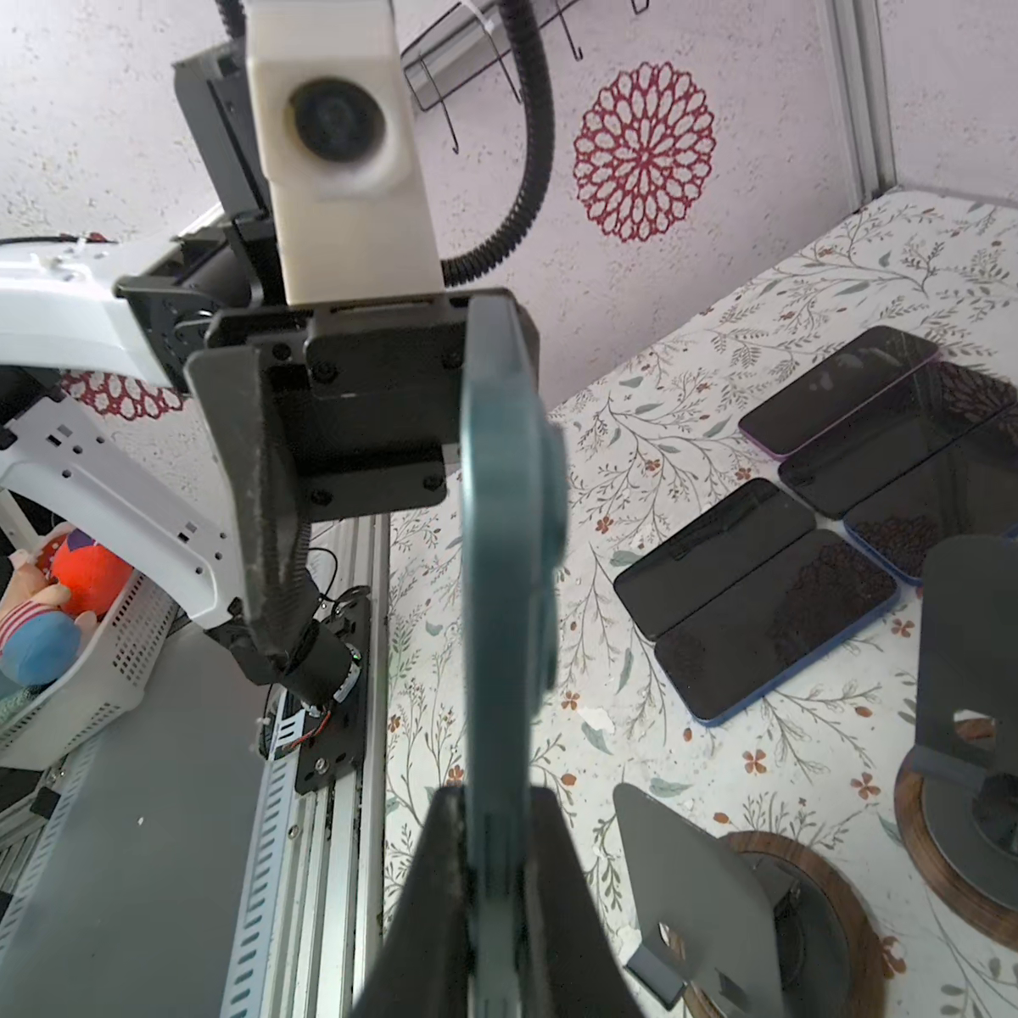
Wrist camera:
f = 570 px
Q: Does nudging the dark phone at (946, 397) on its right side, as the camera sees it, move it closer or farther, relative to the freed phone at (731, 539)?
A: closer
Q: If this photo were flipped left-to-right, would the dark phone at (946, 397) appear to the right or left of the freed phone at (731, 539)?
A: left
Q: If every pixel's y were replaced by height minus y, which side would the white basket at (97, 690) land on, left or right?
A: left
Q: If an object at the centre and the white basket at (97, 690) were listed from left to right, would the white basket at (97, 690) be listed before or after the centre object?
A: before
